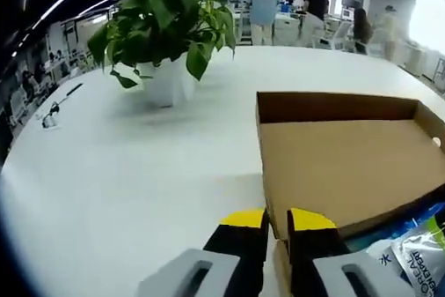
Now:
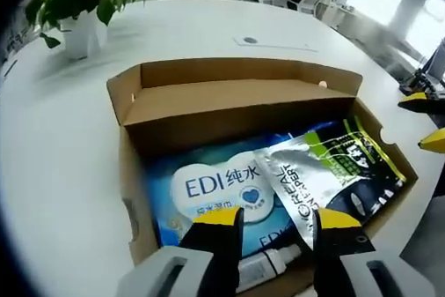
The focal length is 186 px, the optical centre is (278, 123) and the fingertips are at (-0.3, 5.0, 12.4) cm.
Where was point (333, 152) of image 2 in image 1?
out of view
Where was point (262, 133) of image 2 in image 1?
[394, 221]
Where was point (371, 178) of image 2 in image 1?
out of view
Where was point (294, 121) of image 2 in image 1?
[418, 206]
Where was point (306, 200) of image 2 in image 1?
[426, 279]
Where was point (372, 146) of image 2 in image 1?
out of view
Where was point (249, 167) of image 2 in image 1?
[383, 256]
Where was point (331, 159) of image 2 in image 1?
[444, 239]
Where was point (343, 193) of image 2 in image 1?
out of view
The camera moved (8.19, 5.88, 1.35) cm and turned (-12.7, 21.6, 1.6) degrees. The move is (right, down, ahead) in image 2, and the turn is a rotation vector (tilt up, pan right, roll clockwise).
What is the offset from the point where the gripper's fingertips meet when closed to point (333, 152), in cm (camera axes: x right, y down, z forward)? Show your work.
Same point in image 1: out of view, so can't triangulate
Depth by eye ≈ 20.4 cm
Right of the camera ≈ 6.3 cm
Down from the camera ≈ 3.3 cm
From the fingertips = (right, down, depth) - fingertips = (6.3, 3.3, 20.4) - (-0.3, 5.0, 12.4) = (6.6, -1.7, 8.0) cm
Between the fingers? no
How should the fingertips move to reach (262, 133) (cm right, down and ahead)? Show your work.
Same point in image 1: (394, 221)
Lens distortion: too large to triangulate
Depth by eye ≈ 20.9 cm
Right of the camera = (x - centre x) · depth / focal length = (262 - 278) · 20.9 / 186 = -1.8 cm
Down from the camera = (y - centre y) · depth / focal length = (133 - 123) · 20.9 / 186 = 1.1 cm
From the fingertips = (right, down, depth) - fingertips = (-1.8, 1.1, 20.9) - (-0.3, 5.0, 12.4) = (-1.5, -3.9, 8.5) cm
Between the fingers? no
